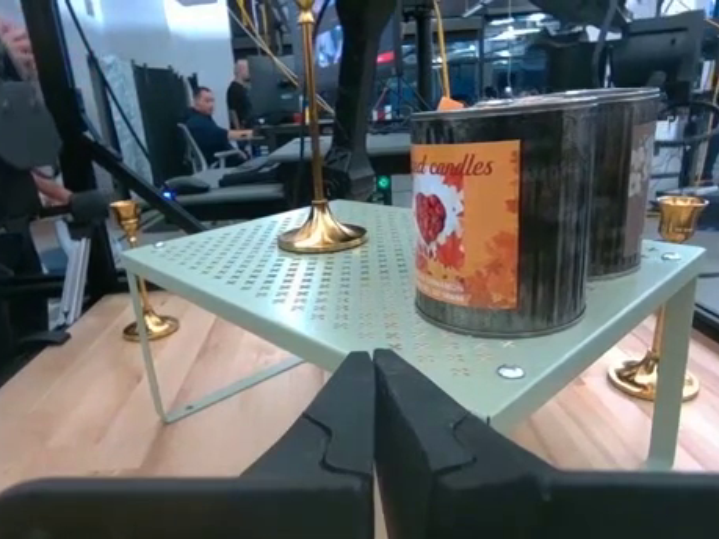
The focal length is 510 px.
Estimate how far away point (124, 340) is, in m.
0.605
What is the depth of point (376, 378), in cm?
9.1
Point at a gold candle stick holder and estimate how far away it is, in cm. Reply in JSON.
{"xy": [635, 375], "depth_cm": 43.8}
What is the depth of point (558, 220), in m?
0.190
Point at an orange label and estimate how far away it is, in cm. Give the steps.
Position in the image: (464, 173)
Edge pixels: (466, 144), (466, 304)
Apparent size = 304 - 144 = 160 px
Real size ≈ 6.3 cm
Depth = focal length · real size / apparent size = 510 · 6.3 / 160 = 20.1 cm
